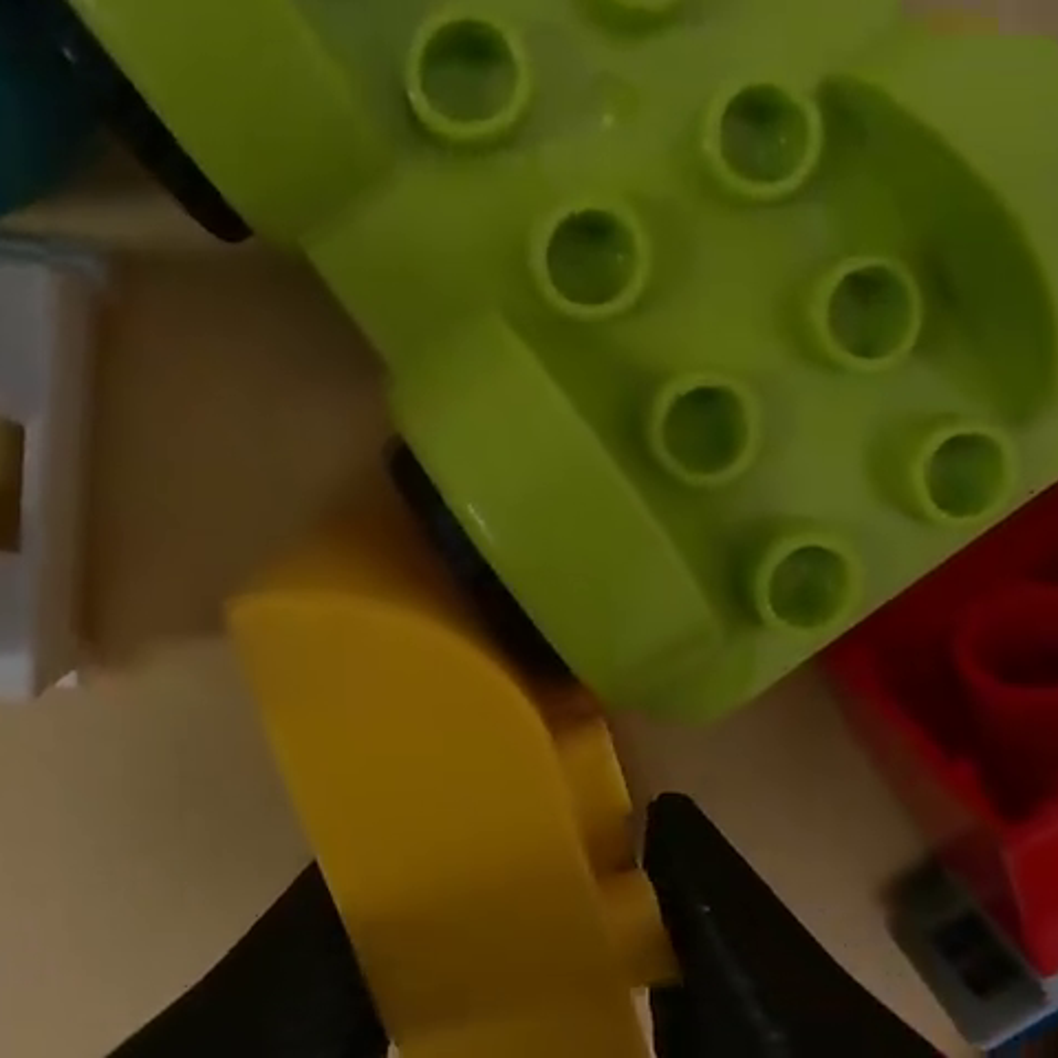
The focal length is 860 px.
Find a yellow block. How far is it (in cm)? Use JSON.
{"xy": [463, 814], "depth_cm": 6.3}
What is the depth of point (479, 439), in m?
0.065
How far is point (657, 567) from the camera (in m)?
0.066
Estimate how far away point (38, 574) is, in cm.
7.8
